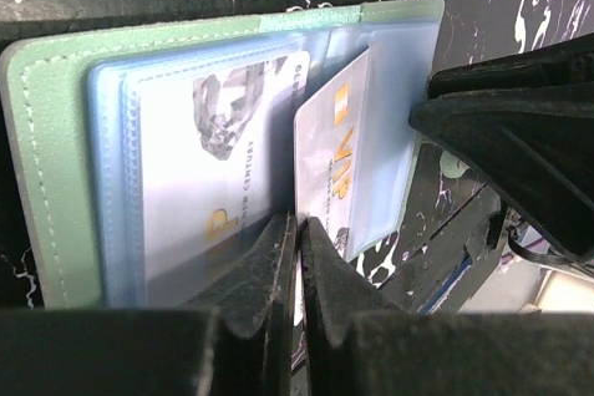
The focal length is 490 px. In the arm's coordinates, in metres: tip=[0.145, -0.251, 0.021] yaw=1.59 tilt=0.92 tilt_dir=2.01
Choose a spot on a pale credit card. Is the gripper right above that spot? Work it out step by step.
Pale credit card: pixel (217, 130)
Spot straight below the gripper: (274, 213)
Error right in the image ≈ -0.026 m
Error up in the image ≈ 0.043 m
Image right, in the arm's axes = (cos(yaw), sin(yaw)) = (cos(1.59), sin(1.59)) = (-0.019, 1.000)
Image up, in the arm's axes = (-sin(yaw), cos(yaw)) = (-1.000, -0.019)
Move = error right × image right + error up × image up = -0.026 × (-0.019, 1.000) + 0.043 × (-1.000, -0.019) = (-0.043, -0.027) m
Target = tip + move = (0.145, -0.251) + (-0.043, -0.027) = (0.102, -0.278) m
Length of the move = √((-0.043)² + (-0.027)²) = 0.051 m
Lined up (within 0.02 m)? 0.051 ≥ 0.02, so no
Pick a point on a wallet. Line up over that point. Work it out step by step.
Wallet: pixel (72, 89)
Spot straight below the gripper: (274, 213)
Error right in the image ≈ -0.055 m
Error up in the image ≈ 0.061 m
Image right, in the arm's axes = (cos(yaw), sin(yaw)) = (cos(1.59), sin(1.59)) = (-0.019, 1.000)
Image up, in the arm's axes = (-sin(yaw), cos(yaw)) = (-1.000, -0.019)
Move = error right × image right + error up × image up = -0.055 × (-0.019, 1.000) + 0.061 × (-1.000, -0.019) = (-0.060, -0.056) m
Target = tip + move = (0.145, -0.251) + (-0.060, -0.056) = (0.085, -0.307) m
Length of the move = √((-0.060)² + (-0.056)²) = 0.082 m
Already lined up (within 0.02 m)? 0.082 ≥ 0.02, so no
